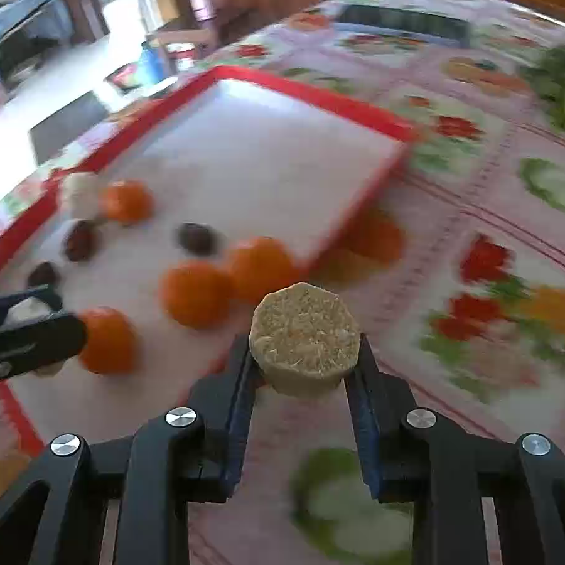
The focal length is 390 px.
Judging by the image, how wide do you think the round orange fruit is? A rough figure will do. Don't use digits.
Four centimetres
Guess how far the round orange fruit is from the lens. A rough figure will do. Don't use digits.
Nineteen centimetres
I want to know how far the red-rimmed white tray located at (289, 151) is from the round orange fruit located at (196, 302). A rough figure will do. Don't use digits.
Fourteen centimetres
